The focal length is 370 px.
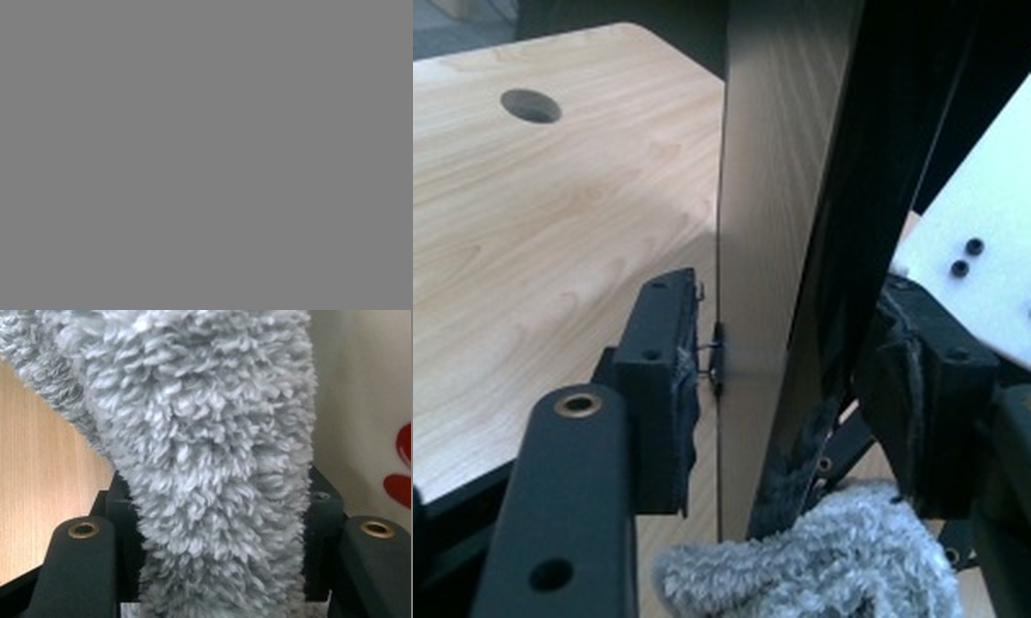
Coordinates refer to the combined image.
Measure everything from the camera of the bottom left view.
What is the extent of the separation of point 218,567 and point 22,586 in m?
0.04

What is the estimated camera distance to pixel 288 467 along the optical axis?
70 mm

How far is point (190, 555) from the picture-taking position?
0.238 feet

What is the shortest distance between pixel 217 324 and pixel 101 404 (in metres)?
0.03

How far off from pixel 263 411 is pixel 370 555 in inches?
1.23

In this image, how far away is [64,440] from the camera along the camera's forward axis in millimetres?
226

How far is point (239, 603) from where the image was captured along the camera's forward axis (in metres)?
0.07

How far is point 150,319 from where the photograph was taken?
60 mm

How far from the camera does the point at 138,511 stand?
0.07 metres

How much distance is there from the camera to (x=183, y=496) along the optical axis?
0.227ft

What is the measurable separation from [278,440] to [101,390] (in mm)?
33

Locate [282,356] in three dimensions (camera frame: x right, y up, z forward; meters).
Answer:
(0.013, 0.019, 0.065)

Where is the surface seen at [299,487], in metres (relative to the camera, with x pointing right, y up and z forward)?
(0.018, -0.005, 0.073)

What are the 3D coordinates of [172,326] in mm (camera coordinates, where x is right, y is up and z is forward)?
(-5, 23, 60)

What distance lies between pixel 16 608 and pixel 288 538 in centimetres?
5.2

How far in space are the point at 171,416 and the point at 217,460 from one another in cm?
1.1

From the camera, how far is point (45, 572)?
0.06 metres

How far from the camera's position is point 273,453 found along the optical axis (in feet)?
0.23
